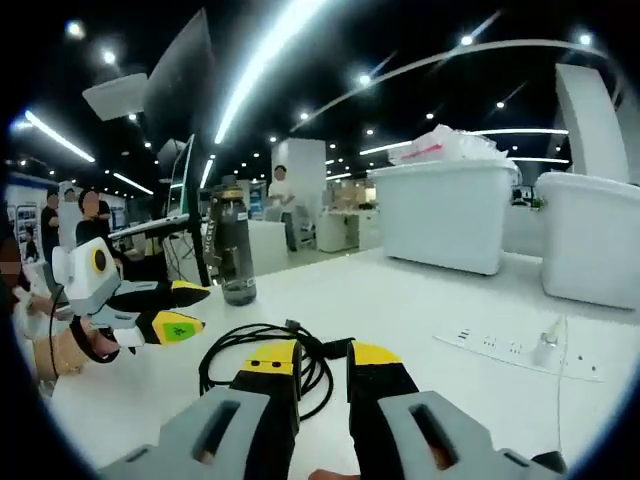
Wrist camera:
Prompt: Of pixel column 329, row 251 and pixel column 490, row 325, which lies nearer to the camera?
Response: pixel column 490, row 325

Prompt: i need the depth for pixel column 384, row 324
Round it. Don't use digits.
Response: thirty centimetres

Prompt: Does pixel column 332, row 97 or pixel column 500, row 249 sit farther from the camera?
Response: pixel column 332, row 97

